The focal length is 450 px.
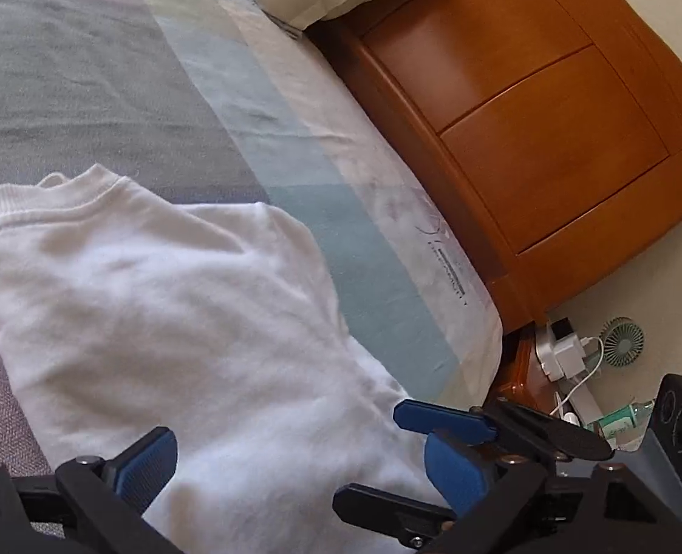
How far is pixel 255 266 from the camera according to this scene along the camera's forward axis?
0.806ft

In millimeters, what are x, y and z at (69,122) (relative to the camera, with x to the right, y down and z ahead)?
(-160, -98, 226)

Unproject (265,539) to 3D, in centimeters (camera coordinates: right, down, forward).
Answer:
(-3.0, 10.6, 15.9)

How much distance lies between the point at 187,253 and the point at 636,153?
815 mm

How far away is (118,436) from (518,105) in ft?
2.676

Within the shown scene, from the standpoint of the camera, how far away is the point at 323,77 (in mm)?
706

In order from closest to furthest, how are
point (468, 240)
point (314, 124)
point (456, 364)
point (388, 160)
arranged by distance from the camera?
1. point (456, 364)
2. point (314, 124)
3. point (388, 160)
4. point (468, 240)

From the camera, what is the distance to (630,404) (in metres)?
0.822

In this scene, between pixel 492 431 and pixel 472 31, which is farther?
pixel 472 31

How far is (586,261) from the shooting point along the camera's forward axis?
28.60 inches

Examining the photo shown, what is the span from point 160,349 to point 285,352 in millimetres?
75

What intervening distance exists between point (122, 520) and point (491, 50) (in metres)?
0.889

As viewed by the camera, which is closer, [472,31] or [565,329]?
[472,31]

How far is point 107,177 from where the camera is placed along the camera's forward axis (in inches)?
7.78

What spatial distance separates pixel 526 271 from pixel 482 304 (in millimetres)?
140

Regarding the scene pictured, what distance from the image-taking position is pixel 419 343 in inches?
17.17

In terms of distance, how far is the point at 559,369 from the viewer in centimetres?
75.3

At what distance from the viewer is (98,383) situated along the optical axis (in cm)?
13.8

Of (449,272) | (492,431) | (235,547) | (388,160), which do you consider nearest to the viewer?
(235,547)

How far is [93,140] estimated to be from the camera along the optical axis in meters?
0.236

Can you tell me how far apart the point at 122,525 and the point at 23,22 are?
1.123ft

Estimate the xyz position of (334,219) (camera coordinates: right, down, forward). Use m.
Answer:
(-0.005, -0.055, 0.432)

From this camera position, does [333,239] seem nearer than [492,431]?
No
